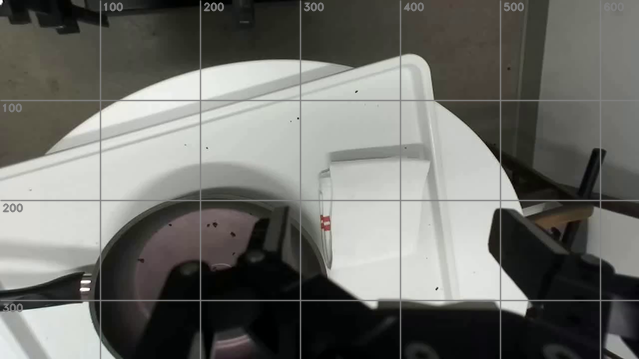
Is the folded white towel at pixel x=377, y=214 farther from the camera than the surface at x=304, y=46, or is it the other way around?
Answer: surface at x=304, y=46
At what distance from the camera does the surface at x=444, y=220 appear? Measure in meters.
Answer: 0.571
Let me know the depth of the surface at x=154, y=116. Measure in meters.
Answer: 0.469
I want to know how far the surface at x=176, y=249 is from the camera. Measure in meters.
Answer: 0.525
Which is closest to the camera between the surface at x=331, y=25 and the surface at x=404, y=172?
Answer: surface at x=404, y=172
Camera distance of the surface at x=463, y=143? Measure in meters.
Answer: 0.546
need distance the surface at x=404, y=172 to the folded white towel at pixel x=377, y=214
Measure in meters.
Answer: 0.076
